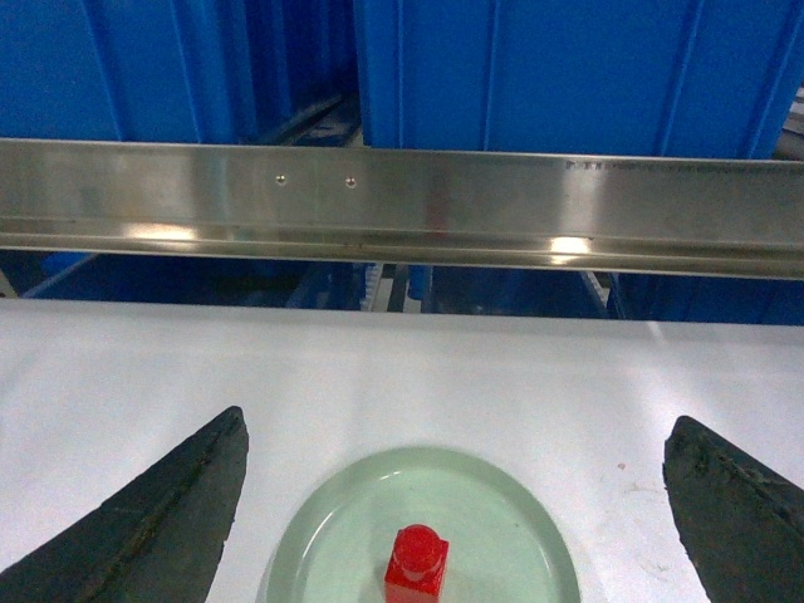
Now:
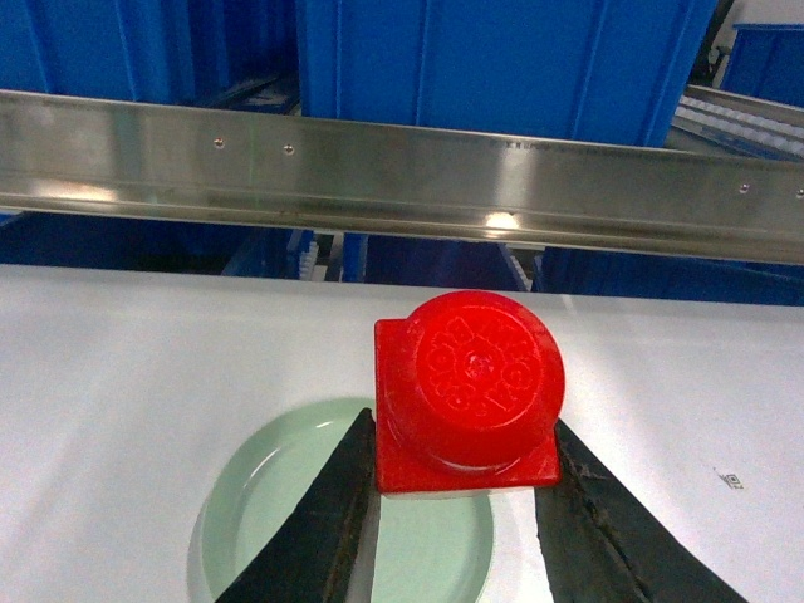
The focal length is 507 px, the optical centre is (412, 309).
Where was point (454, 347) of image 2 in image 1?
moved
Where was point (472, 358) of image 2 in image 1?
moved
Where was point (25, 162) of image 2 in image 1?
[101, 207]
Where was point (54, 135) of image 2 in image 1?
[126, 180]
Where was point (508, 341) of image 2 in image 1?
moved
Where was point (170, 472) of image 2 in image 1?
[235, 524]
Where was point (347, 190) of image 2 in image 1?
[412, 221]
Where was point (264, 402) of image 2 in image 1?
[329, 447]
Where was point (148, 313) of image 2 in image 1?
[216, 349]
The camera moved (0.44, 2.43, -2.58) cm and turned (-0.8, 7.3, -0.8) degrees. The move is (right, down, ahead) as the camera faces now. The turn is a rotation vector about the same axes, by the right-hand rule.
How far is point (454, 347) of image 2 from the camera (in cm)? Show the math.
Same point in image 1: it moved, so can't triangulate
Depth by eye ≈ 7.8 cm
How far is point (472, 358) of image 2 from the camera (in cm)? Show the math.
Same point in image 1: it moved, so can't triangulate
Depth by eye ≈ 7.8 cm
